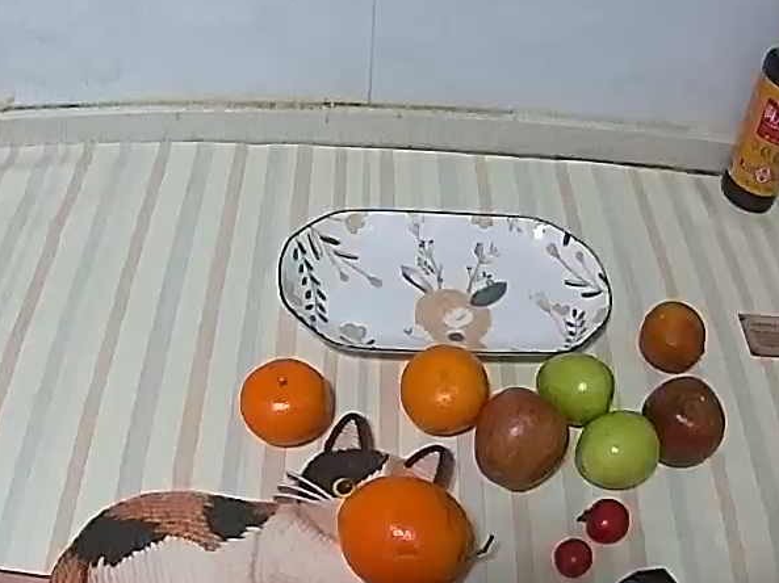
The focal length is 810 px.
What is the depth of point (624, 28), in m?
0.651
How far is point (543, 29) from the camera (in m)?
0.668
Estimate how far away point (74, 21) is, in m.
0.705
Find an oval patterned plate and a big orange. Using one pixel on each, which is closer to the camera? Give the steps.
Oval patterned plate: at (386, 281), depth: about 65.3 cm
Big orange: at (409, 541), depth: about 47.0 cm
Compare the depths: 47.0 < 65.3
Closer: big orange
